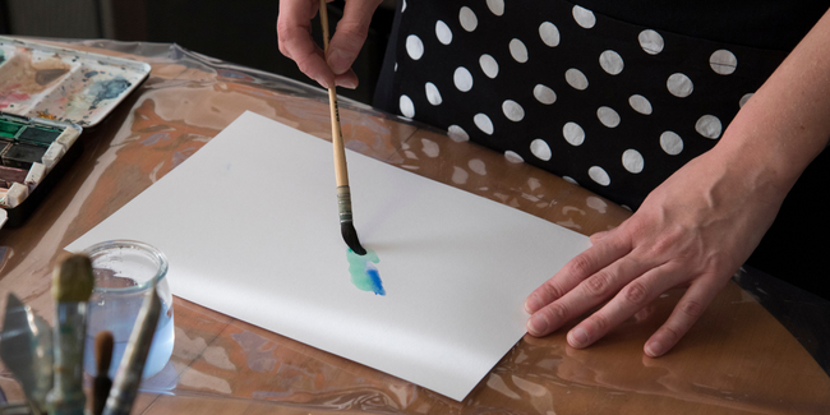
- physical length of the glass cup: 8.0 cm
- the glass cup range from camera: 52.0 cm
